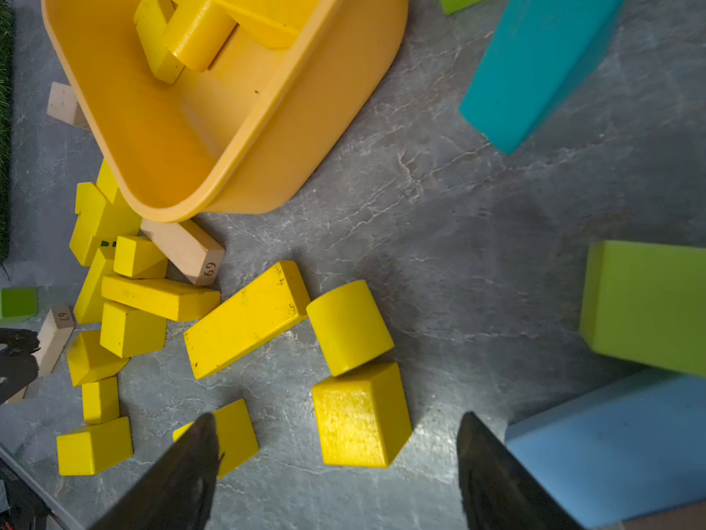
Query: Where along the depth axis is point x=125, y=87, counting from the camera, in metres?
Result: 0.197 metres
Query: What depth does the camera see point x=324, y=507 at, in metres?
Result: 0.175 metres
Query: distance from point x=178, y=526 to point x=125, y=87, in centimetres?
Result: 22.7 centimetres
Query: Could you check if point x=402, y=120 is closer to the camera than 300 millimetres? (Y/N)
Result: Y
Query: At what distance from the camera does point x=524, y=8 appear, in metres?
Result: 0.106 metres
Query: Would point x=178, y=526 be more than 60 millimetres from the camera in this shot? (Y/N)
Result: Y
